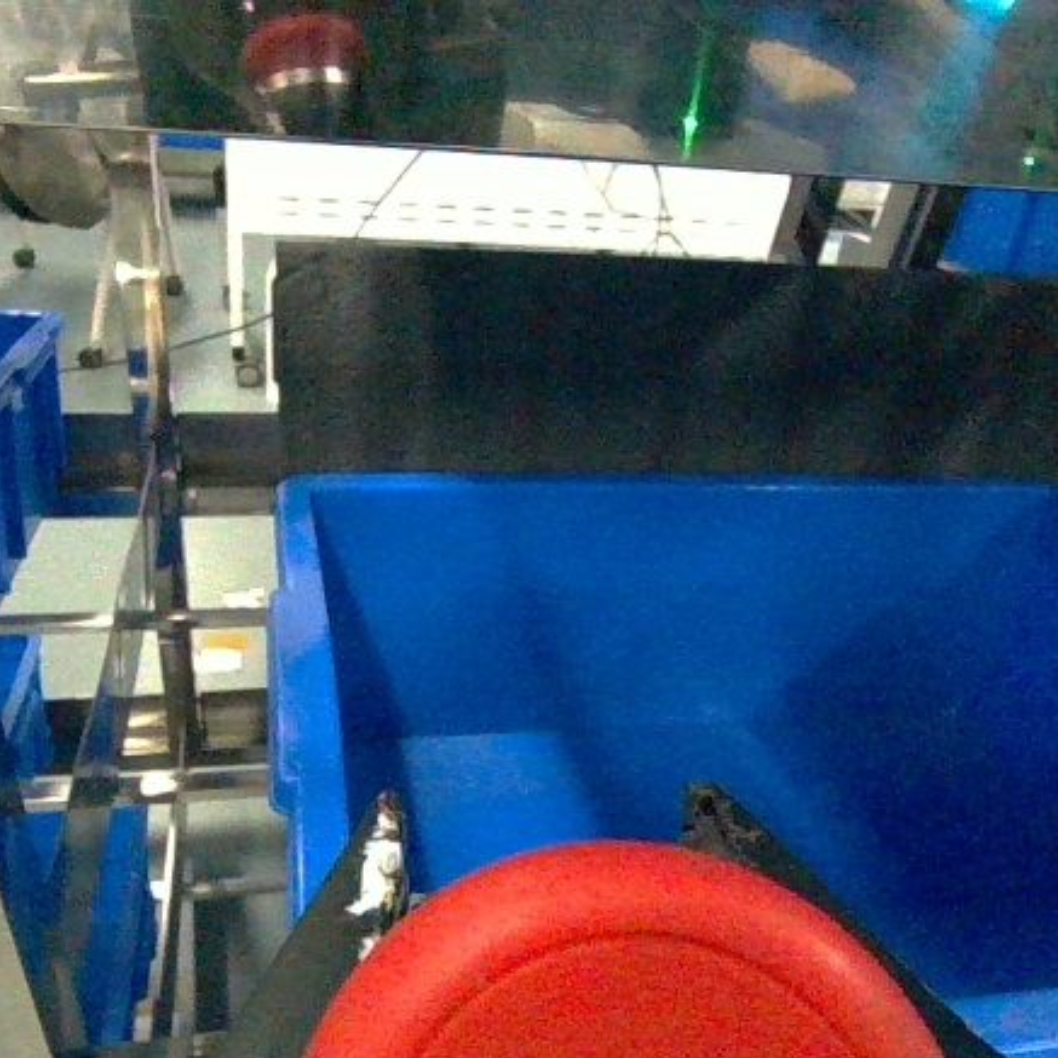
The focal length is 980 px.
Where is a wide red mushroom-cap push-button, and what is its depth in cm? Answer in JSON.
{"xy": [630, 1003], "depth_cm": 5.9}
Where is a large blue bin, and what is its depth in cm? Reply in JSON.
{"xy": [485, 618], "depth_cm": 55.2}
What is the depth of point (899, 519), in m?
0.568
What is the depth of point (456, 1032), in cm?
5.9
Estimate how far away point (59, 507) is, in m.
0.920
